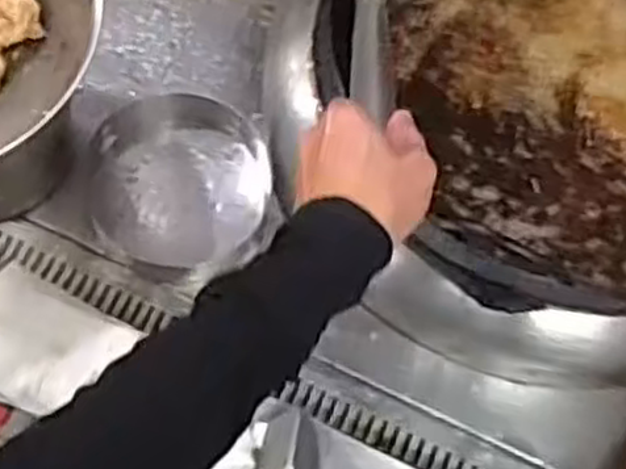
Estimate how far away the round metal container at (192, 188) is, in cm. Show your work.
Endpoints: (183, 93), (183, 285)
Physical size ≈ 18.9 cm
Apparent size = 285 − 93 = 192 px
Focal length ≈ 940 px
Distance = focal length × physical size ÷ apparent size = 940 × 18.9 ÷ 192 = 92.5 cm
